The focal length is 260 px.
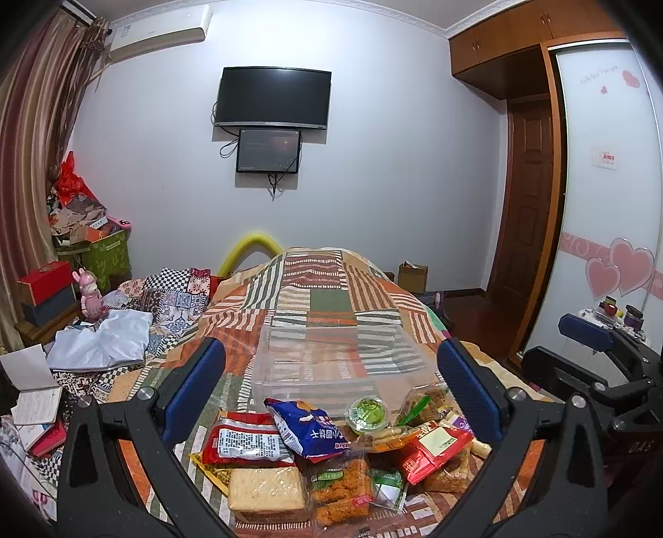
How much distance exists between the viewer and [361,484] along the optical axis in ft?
0.565

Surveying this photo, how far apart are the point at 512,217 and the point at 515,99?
118.5cm

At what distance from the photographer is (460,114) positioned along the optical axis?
167.0cm

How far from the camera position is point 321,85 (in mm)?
1346

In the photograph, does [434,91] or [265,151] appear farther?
[434,91]

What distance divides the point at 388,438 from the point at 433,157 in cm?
198.9

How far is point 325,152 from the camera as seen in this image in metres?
1.573

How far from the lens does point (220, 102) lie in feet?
4.064

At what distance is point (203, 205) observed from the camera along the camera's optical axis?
1.498 m

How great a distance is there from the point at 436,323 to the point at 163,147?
183.0cm

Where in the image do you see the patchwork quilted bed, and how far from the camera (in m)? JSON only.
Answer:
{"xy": [331, 298], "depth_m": 0.684}

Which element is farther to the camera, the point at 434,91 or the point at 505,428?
the point at 434,91

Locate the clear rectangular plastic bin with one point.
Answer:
[331,364]

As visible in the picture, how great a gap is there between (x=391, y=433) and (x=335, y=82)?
73.63 inches

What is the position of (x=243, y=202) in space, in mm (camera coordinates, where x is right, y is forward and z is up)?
(-580, 1559, 426)

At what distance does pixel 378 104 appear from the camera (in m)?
1.524

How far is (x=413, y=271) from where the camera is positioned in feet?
5.417

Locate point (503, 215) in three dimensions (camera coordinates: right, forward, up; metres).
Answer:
(1.592, 1.956, 0.479)

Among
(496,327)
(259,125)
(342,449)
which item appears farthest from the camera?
(496,327)
